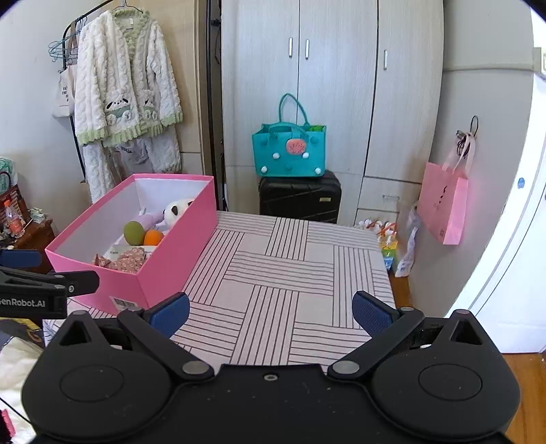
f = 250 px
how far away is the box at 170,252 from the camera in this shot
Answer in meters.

about 0.335 meters

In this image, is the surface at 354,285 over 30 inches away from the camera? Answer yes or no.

no

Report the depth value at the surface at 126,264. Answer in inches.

about 13.4 inches

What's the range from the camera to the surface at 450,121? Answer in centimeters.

about 84.7 centimeters

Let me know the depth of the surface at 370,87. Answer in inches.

about 36.8 inches

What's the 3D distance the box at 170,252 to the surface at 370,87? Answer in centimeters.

about 108.6 centimeters

